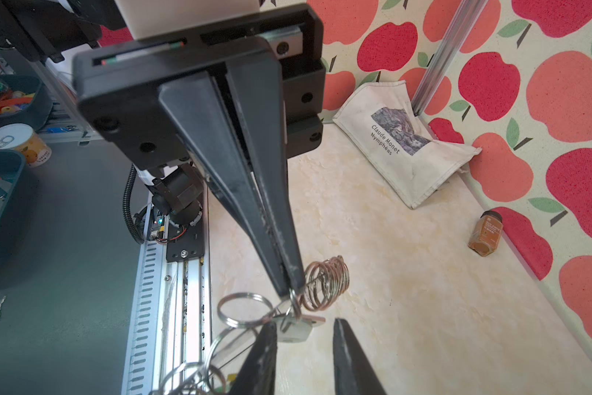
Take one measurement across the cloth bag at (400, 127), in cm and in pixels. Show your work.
Real span ≈ 34.7 cm
Edges: (363, 84), (445, 179)
Span in pixels = √((445 - 363)² + (179 - 84)²) = 125 px
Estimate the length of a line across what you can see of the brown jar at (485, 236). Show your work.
Real span ≈ 11.3 cm
Edges: (478, 253), (497, 212)
Span in pixels = √((497 - 478)² + (253 - 212)²) = 45 px
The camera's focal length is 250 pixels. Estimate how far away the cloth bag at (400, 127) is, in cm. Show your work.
Distance from the camera = focal length · real span / span in pixels = 250 · 34.7 / 125 = 69.4 cm
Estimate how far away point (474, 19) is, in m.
0.668
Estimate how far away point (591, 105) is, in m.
0.475
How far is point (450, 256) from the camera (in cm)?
57.7
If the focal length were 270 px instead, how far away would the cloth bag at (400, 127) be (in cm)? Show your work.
Distance from the camera = focal length · real span / span in pixels = 270 · 34.7 / 125 = 75.0 cm
